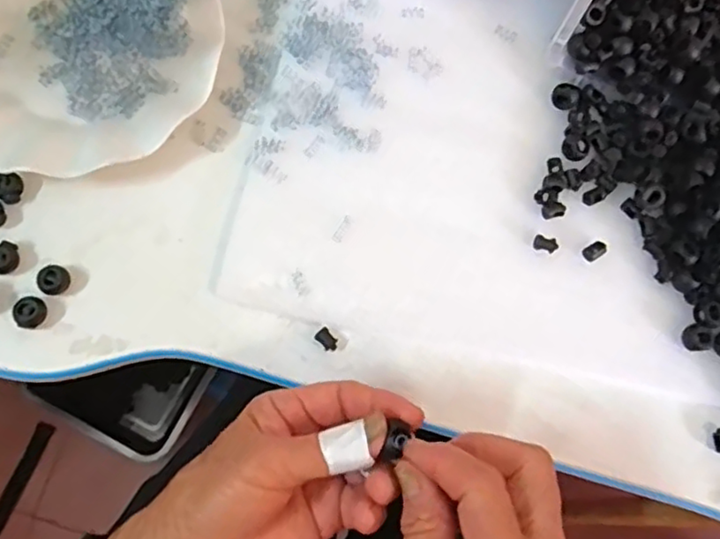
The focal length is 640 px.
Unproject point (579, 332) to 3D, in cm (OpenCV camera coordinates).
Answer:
(13.8, 3.9, 40.2)

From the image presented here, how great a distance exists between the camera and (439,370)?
39.3cm

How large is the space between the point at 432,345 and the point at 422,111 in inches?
6.18

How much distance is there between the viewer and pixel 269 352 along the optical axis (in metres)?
0.39

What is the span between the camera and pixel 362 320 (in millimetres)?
393

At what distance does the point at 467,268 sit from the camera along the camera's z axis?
0.41m

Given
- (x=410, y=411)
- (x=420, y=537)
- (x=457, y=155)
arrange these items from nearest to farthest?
(x=420, y=537), (x=410, y=411), (x=457, y=155)

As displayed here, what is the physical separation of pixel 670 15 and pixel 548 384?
0.26m

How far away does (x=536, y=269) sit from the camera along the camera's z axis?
40.9 centimetres

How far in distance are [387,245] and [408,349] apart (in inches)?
2.61

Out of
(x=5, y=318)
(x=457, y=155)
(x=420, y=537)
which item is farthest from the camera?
(x=457, y=155)

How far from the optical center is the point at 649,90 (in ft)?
1.39

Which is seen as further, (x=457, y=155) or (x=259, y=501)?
(x=457, y=155)

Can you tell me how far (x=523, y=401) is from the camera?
0.39 meters

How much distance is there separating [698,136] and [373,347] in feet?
0.84

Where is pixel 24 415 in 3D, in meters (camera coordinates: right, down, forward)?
(-0.506, 0.220, 0.961)

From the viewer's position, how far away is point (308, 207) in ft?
1.30

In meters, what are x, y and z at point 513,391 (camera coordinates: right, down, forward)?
(0.094, 0.075, 0.394)

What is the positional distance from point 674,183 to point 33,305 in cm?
40.5

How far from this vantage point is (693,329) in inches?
15.96

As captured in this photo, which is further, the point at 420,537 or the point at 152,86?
the point at 152,86

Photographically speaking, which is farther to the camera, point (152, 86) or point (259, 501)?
point (152, 86)

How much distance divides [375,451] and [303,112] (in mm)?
223
